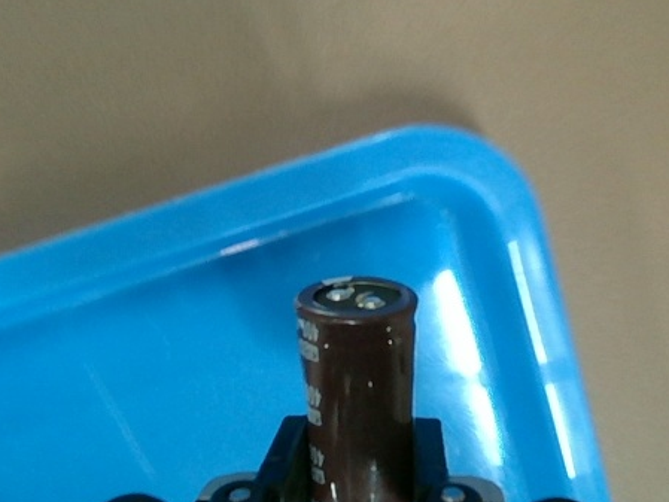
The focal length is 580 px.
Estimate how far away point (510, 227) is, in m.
0.17
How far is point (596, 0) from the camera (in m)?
0.18
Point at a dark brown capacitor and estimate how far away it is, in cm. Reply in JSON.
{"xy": [356, 321], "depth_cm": 12.8}
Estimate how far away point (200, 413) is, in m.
0.21
